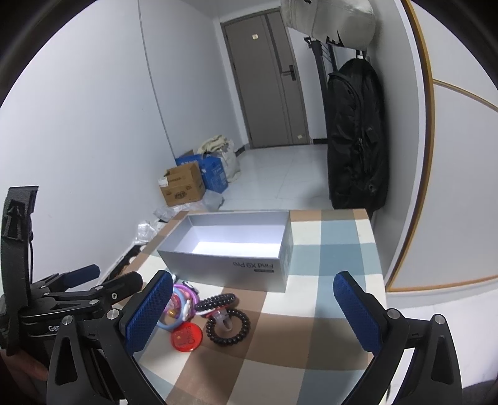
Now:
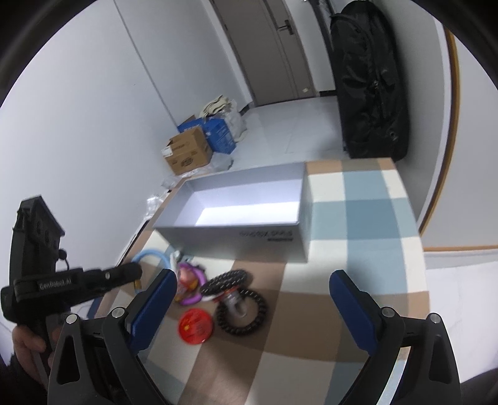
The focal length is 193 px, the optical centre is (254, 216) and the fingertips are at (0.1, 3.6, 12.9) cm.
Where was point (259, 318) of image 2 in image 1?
[242, 332]
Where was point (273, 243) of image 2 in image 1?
[258, 273]
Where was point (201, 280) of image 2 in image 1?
[194, 300]
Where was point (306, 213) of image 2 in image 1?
[286, 252]
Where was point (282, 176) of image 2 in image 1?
[268, 221]
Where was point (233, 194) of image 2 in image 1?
[226, 231]
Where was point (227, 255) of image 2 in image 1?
[218, 282]
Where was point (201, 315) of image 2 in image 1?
[192, 327]
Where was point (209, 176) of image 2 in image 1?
[208, 214]
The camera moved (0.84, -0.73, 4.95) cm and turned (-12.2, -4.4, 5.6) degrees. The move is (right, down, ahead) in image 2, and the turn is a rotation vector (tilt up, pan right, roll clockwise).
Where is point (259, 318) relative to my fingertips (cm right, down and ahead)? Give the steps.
Same point in image 1: (242, 332)
Lens distortion: too large to triangulate
Depth by eye ≈ 16.0 cm
Right of the camera ≈ 0.4 cm
Down from the camera ≈ 9.4 cm
From the fingertips = (right, down, depth) - fingertips = (0.4, 9.4, 16.0) - (0.1, 3.6, 12.9) = (0.3, 5.8, 3.1) cm
Would the fingertips close on that exact spot? no
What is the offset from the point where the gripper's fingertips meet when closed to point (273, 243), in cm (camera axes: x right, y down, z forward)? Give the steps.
Same point in image 1: (258, 273)
Lens distortion: too large to triangulate
Depth by eye ≈ 17.5 cm
Right of the camera = (x - centre x) · depth / focal length = (273 - 254) · 17.5 / 193 = 1.7 cm
Down from the camera = (y - centre y) · depth / focal length = (243 - 216) · 17.5 / 193 = 2.4 cm
From the fingertips = (right, down, depth) - fingertips = (1.7, 2.4, 17.5) - (0.1, 3.6, 12.9) = (1.6, -1.2, 4.6) cm
Would the fingertips close on that exact spot? no
